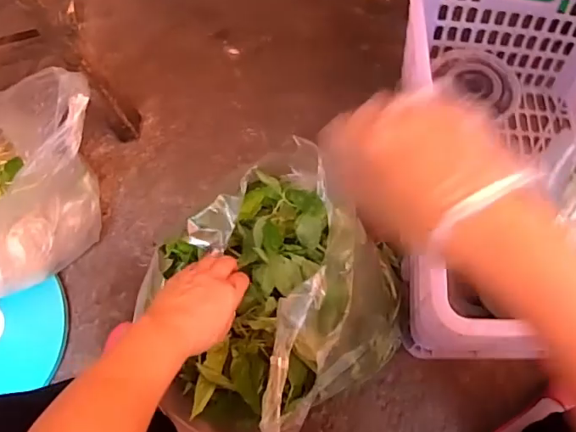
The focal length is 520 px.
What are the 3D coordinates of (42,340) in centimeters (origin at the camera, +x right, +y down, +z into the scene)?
(-38.1, 18.3, 72.8)

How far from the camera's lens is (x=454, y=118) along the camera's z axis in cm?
27.5

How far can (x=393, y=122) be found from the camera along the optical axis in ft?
0.922

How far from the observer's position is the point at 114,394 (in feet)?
1.119

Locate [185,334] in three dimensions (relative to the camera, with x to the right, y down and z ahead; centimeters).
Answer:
(-9.1, 10.4, 44.7)

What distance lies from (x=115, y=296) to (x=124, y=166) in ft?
0.714

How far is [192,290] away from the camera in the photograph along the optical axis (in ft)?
1.588

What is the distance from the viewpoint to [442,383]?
68.8cm

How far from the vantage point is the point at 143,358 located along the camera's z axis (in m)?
0.392

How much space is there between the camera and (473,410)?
2.198ft

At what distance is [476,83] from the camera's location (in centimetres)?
69.9

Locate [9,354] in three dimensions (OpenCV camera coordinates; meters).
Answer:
(-0.444, 0.208, 0.726)

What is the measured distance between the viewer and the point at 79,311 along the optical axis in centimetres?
76.1
